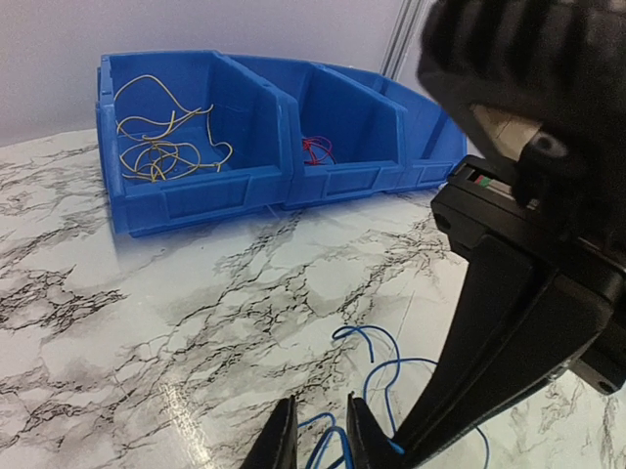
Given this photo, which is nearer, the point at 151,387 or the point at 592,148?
the point at 592,148

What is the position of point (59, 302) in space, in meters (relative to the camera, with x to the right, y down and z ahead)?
(-0.188, 0.044, 0.185)

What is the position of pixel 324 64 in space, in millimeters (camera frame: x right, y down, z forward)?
(7, -273, 464)

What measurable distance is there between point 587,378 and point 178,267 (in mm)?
267

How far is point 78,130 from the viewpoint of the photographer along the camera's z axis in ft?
1.27

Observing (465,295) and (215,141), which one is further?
(215,141)

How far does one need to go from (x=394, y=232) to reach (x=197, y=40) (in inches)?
15.84

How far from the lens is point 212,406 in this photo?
0.560 feet

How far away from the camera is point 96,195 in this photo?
0.912ft

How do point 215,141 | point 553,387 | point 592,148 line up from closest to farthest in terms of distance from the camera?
point 592,148, point 553,387, point 215,141

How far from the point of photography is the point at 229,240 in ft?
0.93

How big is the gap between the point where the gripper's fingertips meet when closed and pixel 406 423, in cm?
2.7

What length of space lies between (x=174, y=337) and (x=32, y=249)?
0.16 metres

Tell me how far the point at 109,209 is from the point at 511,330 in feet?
1.05

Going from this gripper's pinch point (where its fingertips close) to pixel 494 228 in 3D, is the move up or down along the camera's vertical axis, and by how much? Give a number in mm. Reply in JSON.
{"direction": "up", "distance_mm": 57}

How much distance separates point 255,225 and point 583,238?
27.0cm

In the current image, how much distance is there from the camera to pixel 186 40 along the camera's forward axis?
0.41 meters

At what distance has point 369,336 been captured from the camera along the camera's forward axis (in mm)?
241

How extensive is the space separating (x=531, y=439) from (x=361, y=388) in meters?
0.15

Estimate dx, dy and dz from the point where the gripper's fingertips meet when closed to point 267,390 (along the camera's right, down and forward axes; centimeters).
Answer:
(-3.3, 3.9, 9.6)

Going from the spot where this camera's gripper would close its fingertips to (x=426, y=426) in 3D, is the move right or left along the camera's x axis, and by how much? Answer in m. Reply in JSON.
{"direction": "right", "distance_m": 0.032}

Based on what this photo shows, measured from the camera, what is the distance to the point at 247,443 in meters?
0.07

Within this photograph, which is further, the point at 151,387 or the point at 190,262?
the point at 190,262

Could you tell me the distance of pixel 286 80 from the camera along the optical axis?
44.9 centimetres

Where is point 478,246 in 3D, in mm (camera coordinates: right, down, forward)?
(49, 2, 94)

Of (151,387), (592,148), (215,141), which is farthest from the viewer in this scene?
(215,141)

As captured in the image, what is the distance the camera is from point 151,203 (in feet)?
0.72
